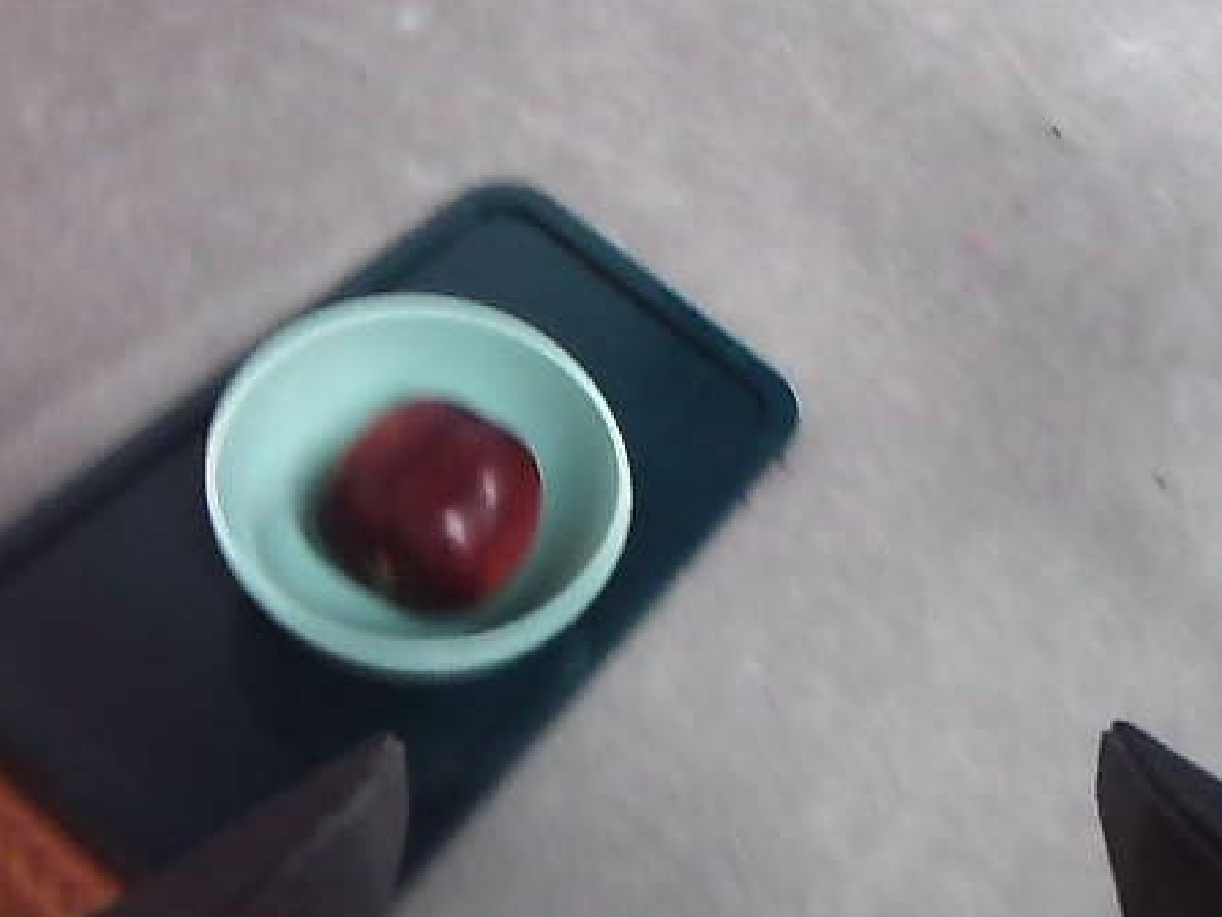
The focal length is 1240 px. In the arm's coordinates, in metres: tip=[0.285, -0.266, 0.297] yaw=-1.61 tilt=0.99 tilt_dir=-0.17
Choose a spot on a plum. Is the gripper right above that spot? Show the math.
Plum: pixel (432, 503)
Going straight down, the gripper lands: below the image
Error right in the image: about -0.059 m
Error up in the image: about 0.160 m
Image right, in the arm's axes = (cos(yaw), sin(yaw)) = (cos(-1.61), sin(-1.61)) = (-0.039, -0.999)
Image up, in the arm's axes = (-sin(yaw), cos(yaw)) = (0.999, -0.039)
Move = error right * image right + error up * image up = -0.059 * (-0.039, -0.999) + 0.160 * (0.999, -0.039) = (0.162, 0.053) m
New position = tip + move = (0.285, -0.266) + (0.162, 0.053) = (0.447, -0.213) m
Distance to move = sqrt(0.162^2 + 0.053^2) = 0.170 m
Lined up (within 0.02 m)? 0.170 >= 0.02, so no
